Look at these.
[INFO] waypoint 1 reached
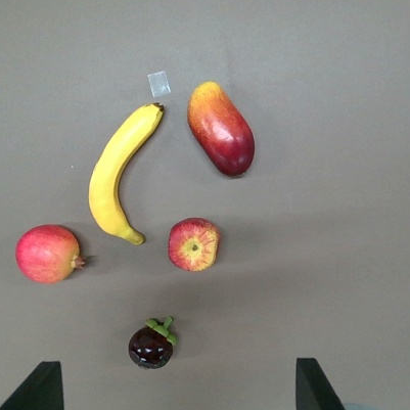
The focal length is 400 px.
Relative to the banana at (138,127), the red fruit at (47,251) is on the left in the image.
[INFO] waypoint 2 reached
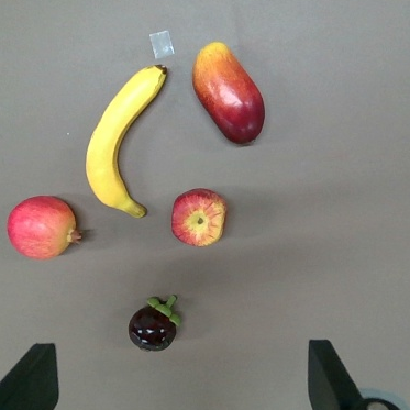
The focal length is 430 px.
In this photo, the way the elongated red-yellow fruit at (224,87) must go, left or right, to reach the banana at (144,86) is left.
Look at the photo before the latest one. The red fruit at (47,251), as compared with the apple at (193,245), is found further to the left in the image.
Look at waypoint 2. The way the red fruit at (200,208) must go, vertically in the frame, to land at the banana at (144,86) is up.
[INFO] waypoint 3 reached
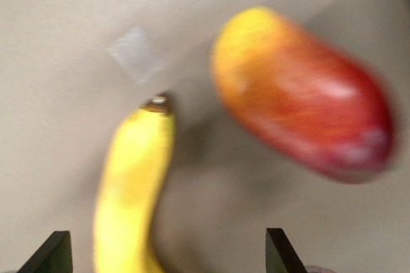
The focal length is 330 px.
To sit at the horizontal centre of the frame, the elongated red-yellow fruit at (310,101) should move left.
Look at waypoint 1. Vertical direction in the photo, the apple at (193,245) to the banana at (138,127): up.
